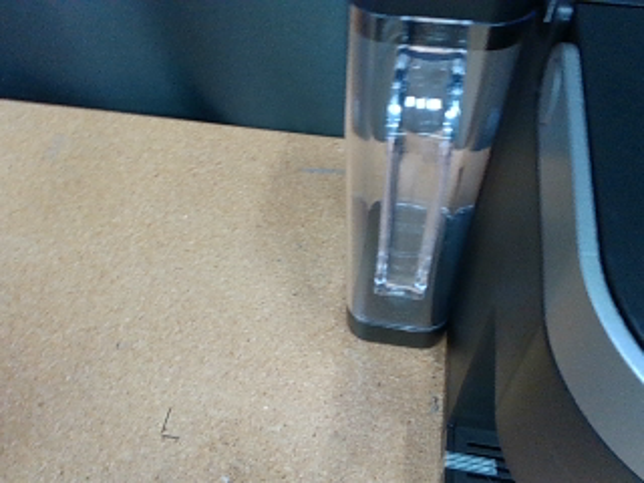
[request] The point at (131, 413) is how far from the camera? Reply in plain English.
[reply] Close to 44.9 centimetres.
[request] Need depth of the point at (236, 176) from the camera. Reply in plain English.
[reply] It's roughly 57.9 centimetres from the lens.
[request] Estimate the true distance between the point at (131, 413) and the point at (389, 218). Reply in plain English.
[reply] About 27.5 centimetres apart.
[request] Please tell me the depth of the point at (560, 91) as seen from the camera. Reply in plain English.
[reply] Its depth is about 20.1 centimetres.
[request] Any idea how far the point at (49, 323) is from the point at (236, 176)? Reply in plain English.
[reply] About 20.3 centimetres apart.
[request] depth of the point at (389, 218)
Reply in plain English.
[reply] Roughly 28.2 centimetres from the viewpoint.
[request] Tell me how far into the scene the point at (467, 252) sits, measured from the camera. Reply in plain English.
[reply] About 37.0 centimetres from the camera.
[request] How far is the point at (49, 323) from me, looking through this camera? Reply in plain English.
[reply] Close to 49.5 centimetres.
